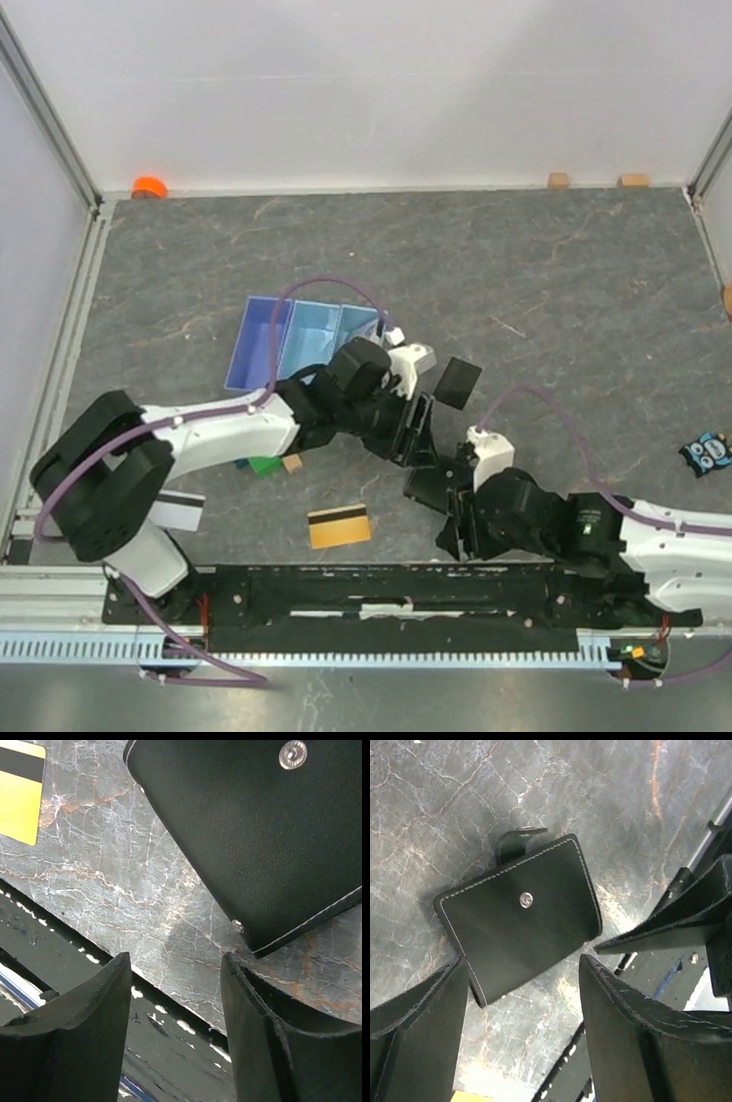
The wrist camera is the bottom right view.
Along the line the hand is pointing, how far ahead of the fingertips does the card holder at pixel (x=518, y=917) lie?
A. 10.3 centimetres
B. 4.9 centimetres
B

